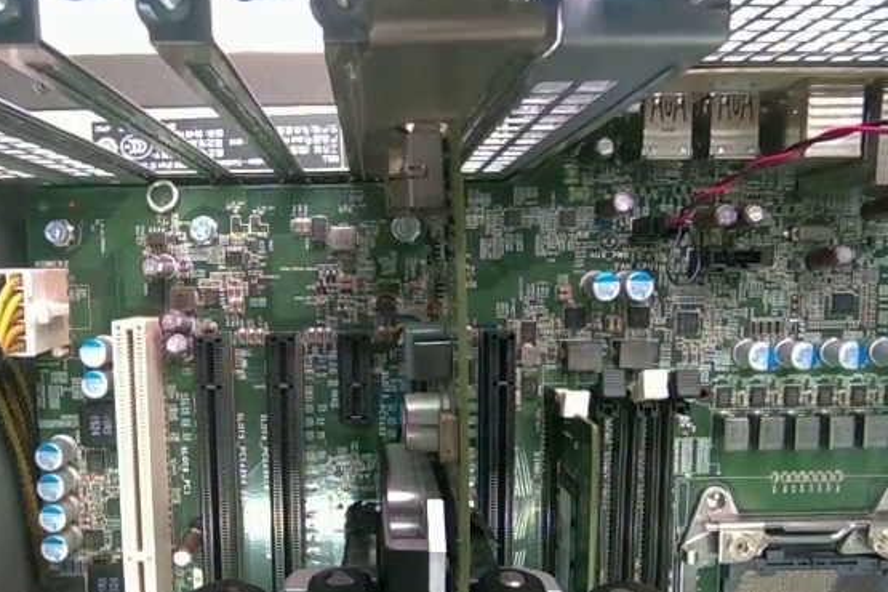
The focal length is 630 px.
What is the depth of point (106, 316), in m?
0.182
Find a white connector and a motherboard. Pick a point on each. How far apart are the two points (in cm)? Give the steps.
White connector: at (44, 285), depth ≈ 16.7 cm
Motherboard: at (680, 397), depth ≈ 16.8 cm
Difference across the image ≈ 17.3 cm
Depth difference = 16.8 - 16.7 = 0.1 cm
Distance = sqrt(difference across the image^2 + depth difference^2) = sqrt(17.3^2 + 0.1^2) = 17.3 cm
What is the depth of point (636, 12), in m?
0.071
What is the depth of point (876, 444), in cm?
18.2
